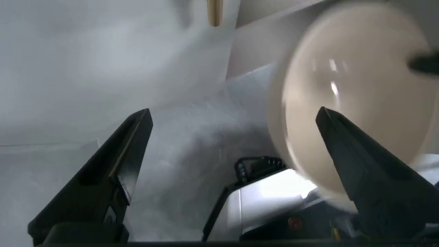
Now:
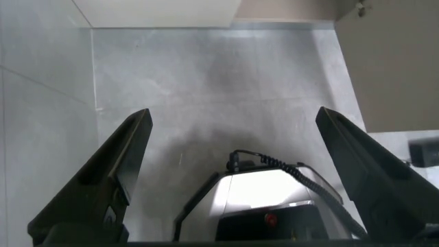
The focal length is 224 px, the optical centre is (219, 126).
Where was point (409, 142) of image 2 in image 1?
out of view
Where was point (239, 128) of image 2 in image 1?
hidden
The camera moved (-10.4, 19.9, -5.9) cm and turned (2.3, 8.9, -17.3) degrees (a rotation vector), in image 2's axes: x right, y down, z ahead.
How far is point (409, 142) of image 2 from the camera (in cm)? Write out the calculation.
In image 1: out of view, so can't triangulate
Estimated depth ≈ 91.8 cm
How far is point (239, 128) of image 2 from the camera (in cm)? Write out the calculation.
In image 1: hidden, so can't triangulate
Estimated depth ≈ 81.1 cm
